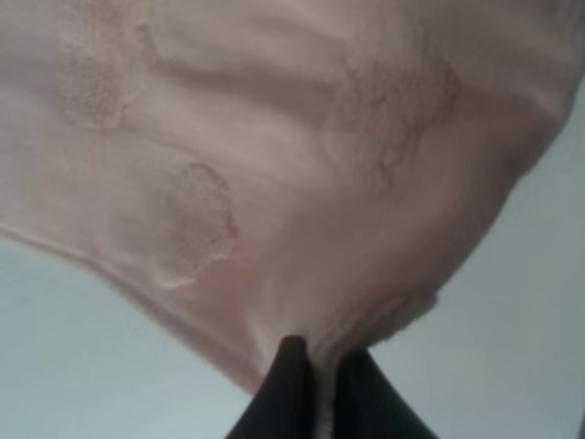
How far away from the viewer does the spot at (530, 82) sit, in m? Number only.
0.159
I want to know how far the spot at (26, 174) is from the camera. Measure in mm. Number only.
188
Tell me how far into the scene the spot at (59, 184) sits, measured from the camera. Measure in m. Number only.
0.188
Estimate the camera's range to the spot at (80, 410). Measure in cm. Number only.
22.1
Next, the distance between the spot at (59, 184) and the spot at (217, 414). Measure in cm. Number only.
10.2
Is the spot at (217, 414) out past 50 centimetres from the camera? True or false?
False
